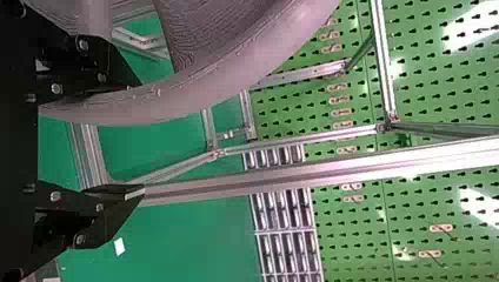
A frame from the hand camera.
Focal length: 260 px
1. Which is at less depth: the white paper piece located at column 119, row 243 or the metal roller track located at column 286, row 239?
The white paper piece
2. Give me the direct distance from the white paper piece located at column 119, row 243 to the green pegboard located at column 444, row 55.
Roughly 113.6cm
